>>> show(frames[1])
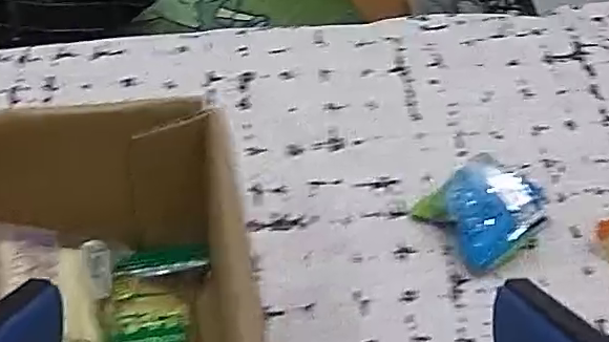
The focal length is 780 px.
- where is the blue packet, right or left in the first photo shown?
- Right.
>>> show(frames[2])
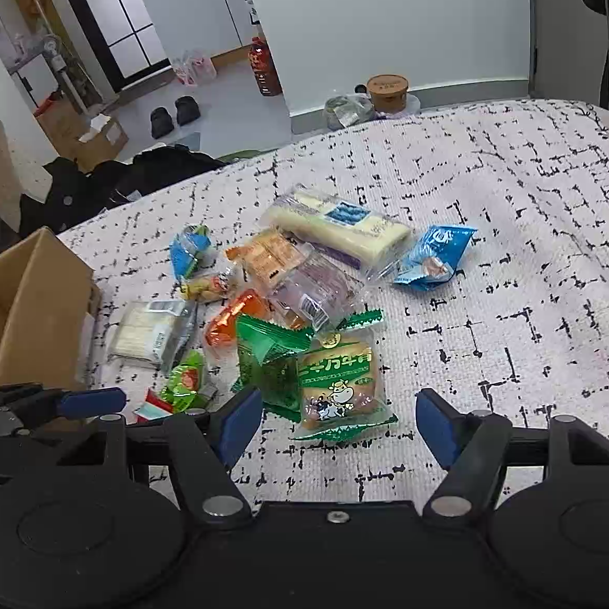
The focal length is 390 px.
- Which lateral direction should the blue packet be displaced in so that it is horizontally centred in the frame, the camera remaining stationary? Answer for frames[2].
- Left.
